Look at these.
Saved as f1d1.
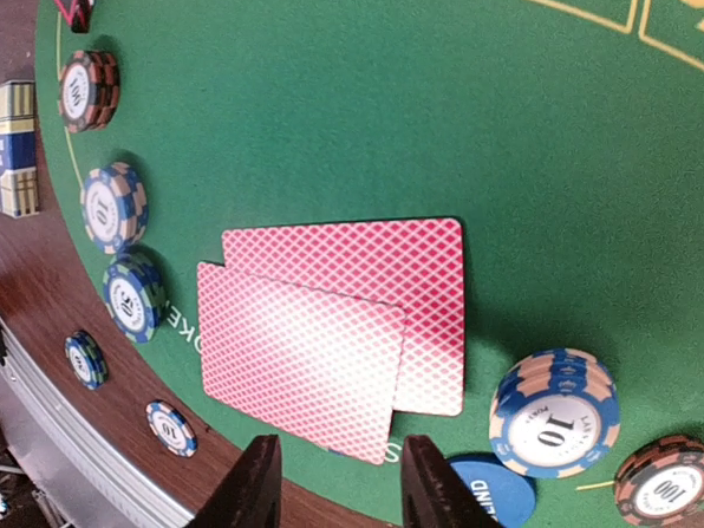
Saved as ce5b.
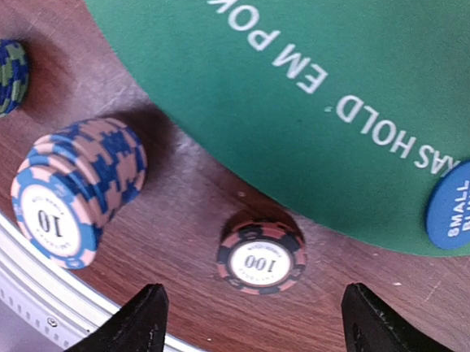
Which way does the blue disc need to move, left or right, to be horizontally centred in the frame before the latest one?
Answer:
left
